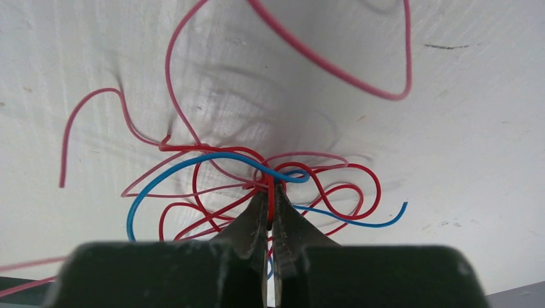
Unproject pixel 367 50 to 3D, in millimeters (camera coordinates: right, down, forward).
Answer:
(30, -33, 87)

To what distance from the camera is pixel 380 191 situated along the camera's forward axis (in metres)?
0.148

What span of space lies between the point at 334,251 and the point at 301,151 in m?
0.093

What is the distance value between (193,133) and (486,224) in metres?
0.188

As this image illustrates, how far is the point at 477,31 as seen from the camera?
0.267ft

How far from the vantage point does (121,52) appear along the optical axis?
8.9 cm

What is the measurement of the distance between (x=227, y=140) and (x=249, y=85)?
0.101ft

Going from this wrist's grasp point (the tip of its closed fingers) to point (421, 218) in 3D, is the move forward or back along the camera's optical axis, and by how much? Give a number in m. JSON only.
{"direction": "forward", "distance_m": 0.021}

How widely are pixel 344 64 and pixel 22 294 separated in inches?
17.18

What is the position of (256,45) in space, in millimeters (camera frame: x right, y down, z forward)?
(-5, -35, 86)

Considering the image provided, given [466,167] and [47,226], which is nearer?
[466,167]

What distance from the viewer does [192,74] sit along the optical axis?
0.095m

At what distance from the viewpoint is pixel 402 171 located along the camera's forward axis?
0.134 metres

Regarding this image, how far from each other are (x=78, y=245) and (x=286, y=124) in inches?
7.85

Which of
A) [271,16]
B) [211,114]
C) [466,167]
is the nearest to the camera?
[271,16]

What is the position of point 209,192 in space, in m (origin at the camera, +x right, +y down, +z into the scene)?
(-0.034, 0.020, 0.150)

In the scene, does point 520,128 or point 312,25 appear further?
point 520,128

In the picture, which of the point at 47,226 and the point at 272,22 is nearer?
the point at 272,22

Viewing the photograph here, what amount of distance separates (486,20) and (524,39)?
1.5 centimetres

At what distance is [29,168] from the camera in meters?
0.137

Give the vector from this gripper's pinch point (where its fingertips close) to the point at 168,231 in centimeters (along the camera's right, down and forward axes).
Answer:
(-6.9, 3.3, 3.7)

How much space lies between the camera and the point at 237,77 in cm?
9.5

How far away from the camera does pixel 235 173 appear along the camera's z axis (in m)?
0.136

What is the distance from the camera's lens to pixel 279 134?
0.381 feet

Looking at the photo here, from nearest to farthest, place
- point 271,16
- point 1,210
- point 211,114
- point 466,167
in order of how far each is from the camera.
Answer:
point 271,16 < point 211,114 < point 466,167 < point 1,210

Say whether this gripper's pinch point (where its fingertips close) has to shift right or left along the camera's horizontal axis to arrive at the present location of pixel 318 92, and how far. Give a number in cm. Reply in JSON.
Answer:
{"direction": "right", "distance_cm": 1.8}

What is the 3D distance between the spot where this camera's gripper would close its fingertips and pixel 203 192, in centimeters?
3.6
